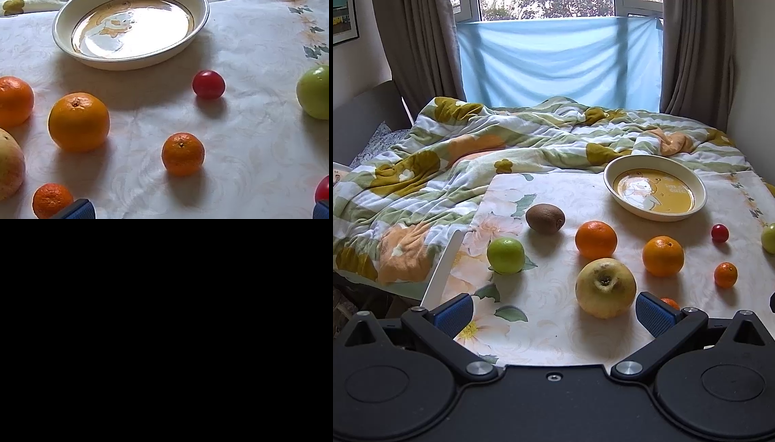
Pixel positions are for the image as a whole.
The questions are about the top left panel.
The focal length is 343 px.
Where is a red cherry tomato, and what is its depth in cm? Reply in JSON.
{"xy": [208, 84], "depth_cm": 34.1}
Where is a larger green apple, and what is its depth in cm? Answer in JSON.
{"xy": [322, 91], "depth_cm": 30.8}
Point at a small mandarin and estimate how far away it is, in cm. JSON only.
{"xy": [52, 201], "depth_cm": 25.0}
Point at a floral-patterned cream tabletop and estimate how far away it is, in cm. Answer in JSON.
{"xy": [243, 207], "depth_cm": 27.9}
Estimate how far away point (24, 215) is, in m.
0.269
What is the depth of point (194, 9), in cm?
43.3
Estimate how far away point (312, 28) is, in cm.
43.5
